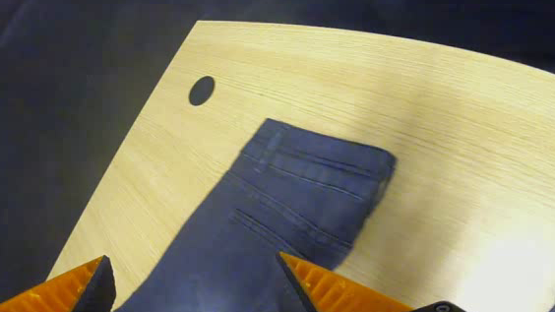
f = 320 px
(1) is the jeans @ (260, 220) nearer to camera compared to point (392, 284)
Solution: No.
(2) is point (124, 189) nearer to camera compared to point (392, 83)
Solution: No.
(3) is point (163, 182) nearer to camera compared to point (14, 306)
Solution: No.
(4) From the camera's point of view, is point (170, 202) more than 60 centimetres away?
Solution: No.
(5) So how far away from us is point (7, 146) in this picture? No need to be exact. Say it as you would aloud.
Solution: Thirty-five centimetres.
(6) Between point (170, 202) and the jeans @ (260, 220), how far is it? No need to be exact. Say it as you would aloud.
Solution: Seventeen centimetres.
